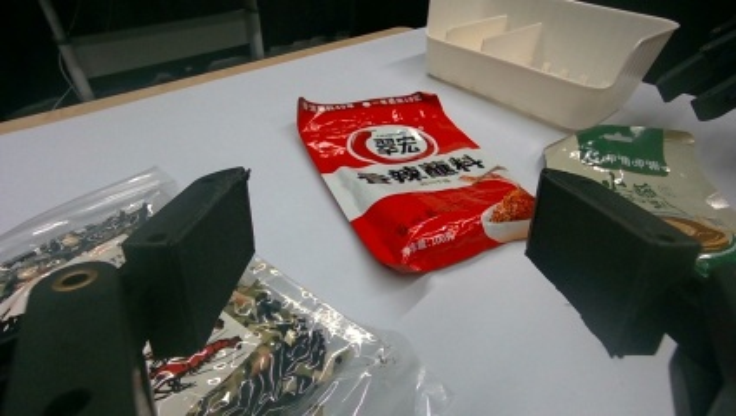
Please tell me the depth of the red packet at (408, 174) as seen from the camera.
11.9 in or so.
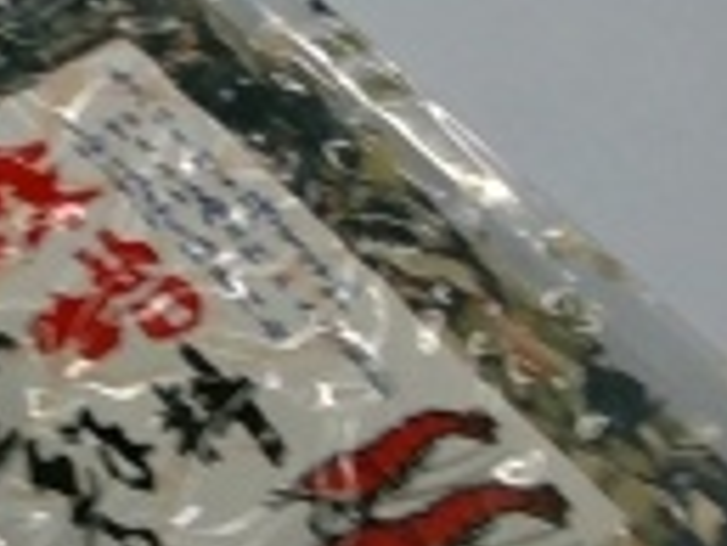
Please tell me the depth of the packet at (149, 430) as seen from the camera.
7.3 in or so.
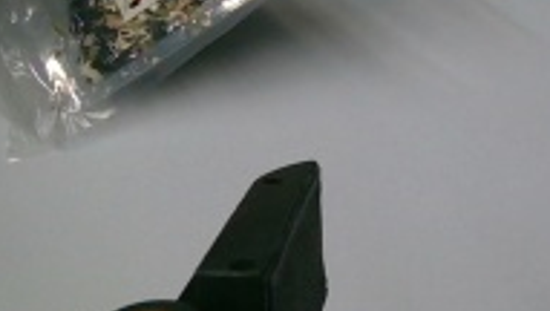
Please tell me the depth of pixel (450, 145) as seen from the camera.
12.0 in or so.
